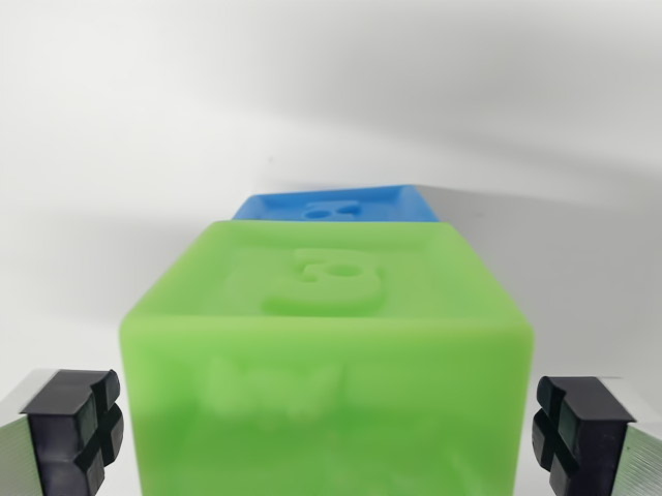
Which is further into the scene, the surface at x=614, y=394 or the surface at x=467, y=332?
surface at x=614, y=394
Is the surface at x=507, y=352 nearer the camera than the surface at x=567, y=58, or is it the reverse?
surface at x=507, y=352
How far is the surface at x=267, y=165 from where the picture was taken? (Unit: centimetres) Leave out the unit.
16.8
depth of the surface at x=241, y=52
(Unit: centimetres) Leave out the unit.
15.9
